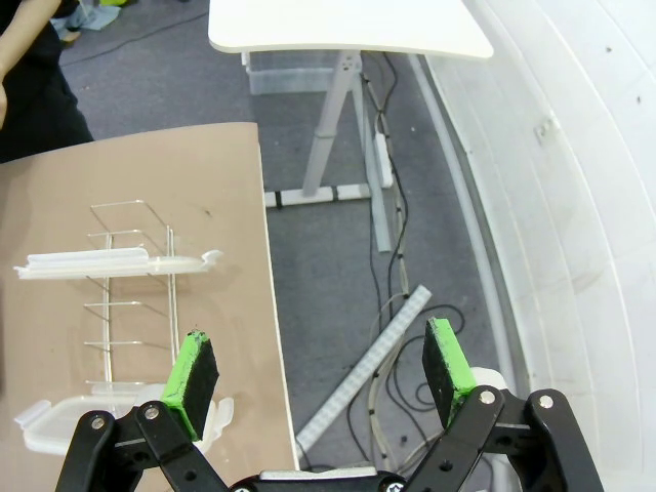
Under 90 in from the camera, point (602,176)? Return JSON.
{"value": true}
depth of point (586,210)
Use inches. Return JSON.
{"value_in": 42}
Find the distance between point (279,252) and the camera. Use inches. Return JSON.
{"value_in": 62}
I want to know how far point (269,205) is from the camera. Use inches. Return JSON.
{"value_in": 65}
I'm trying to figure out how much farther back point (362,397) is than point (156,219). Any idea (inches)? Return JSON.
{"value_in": 39}
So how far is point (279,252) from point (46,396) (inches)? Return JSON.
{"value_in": 49}
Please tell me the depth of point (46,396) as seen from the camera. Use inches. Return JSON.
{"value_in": 14}
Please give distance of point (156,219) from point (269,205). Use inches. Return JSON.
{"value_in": 47}
